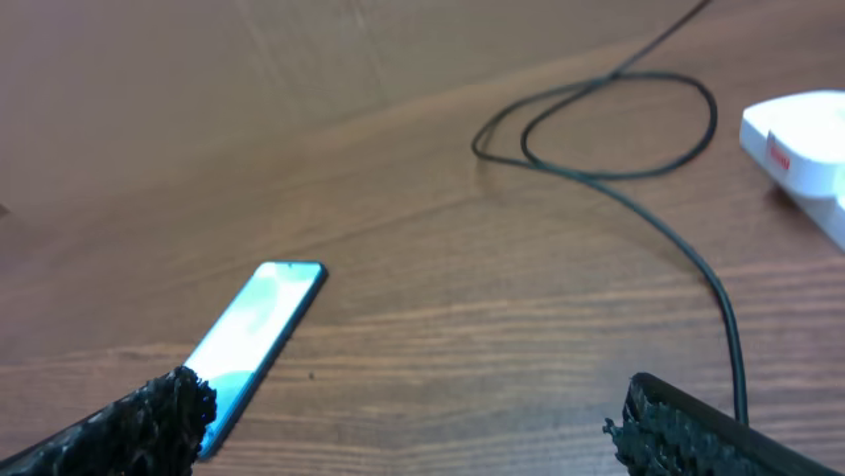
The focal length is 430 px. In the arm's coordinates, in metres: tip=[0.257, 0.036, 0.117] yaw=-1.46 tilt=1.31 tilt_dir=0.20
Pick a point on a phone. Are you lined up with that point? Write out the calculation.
Phone: pixel (230, 361)
Spot straight below the gripper: below the image
Offset right in the image ~ -0.185 m
Offset up in the image ~ 0.123 m
Image right, in the arm's axes = (cos(yaw), sin(yaw)) = (cos(-1.46), sin(-1.46)) = (0.111, -0.994)
Image up, in the arm's axes = (-sin(yaw), cos(yaw)) = (0.994, 0.111)
Move = offset right * image right + offset up * image up = -0.185 * (0.111, -0.994) + 0.123 * (0.994, 0.111) = (0.102, 0.198) m
New position = tip + move = (0.257, 0.036) + (0.102, 0.198) = (0.359, 0.234) m
Length of the move = sqrt(0.102**2 + 0.198**2) = 0.223 m
Lined up (within 0.02 m)? 0.223 >= 0.02, so no
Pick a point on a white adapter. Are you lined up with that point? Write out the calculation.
White adapter: pixel (794, 124)
Spot straight below the gripper: below the image
Offset right in the image ~ 0.189 m
Offset up in the image ~ 0.170 m
Image right, in the arm's axes = (cos(yaw), sin(yaw)) = (cos(-1.46), sin(-1.46)) = (0.111, -0.994)
Image up, in the arm's axes = (-sin(yaw), cos(yaw)) = (0.994, 0.111)
Move = offset right * image right + offset up * image up = 0.189 * (0.111, -0.994) + 0.170 * (0.994, 0.111) = (0.190, -0.169) m
New position = tip + move = (0.257, 0.036) + (0.190, -0.169) = (0.447, -0.133) m
Length of the move = sqrt(0.190**2 + (-0.169)**2) = 0.254 m
Lined up (within 0.02 m)? 0.254 >= 0.02, so no
